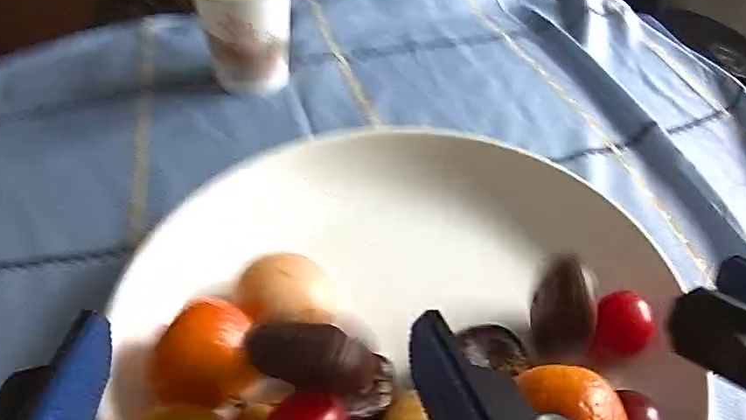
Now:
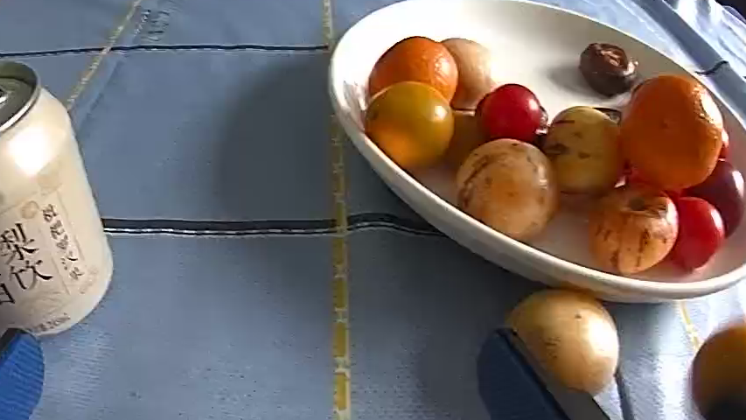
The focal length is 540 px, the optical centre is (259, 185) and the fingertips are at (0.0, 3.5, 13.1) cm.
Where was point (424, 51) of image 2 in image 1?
[202, 330]
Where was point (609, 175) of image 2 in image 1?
out of view
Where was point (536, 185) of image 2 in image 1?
out of view
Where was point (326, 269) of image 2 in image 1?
out of view
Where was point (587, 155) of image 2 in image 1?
out of view
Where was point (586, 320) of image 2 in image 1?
out of view
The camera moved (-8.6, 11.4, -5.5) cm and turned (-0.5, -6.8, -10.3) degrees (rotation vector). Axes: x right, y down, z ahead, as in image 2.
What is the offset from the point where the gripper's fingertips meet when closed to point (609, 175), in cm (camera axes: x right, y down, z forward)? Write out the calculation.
Match in image 1: out of view, so can't triangulate
Estimated depth ≈ 19.1 cm
Right of the camera ≈ 14.6 cm
Down from the camera ≈ -0.4 cm
From the fingertips = (right, down, depth) - fingertips = (14.6, -0.4, 19.1) - (0.0, 3.5, 13.1) = (14.6, -3.9, 6.0) cm
Is that point where the fingertips would close? no
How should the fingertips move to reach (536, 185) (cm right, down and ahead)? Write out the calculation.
Match in image 1: out of view, so can't triangulate
Estimated depth ≈ 18.7 cm
Right of the camera ≈ 10.6 cm
Down from the camera ≈ 0.0 cm
From the fingertips = (right, down, depth) - fingertips = (10.6, 0.0, 18.7) - (0.0, 3.5, 13.1) = (10.6, -3.5, 5.6) cm
Is that point where the fingertips would close? no
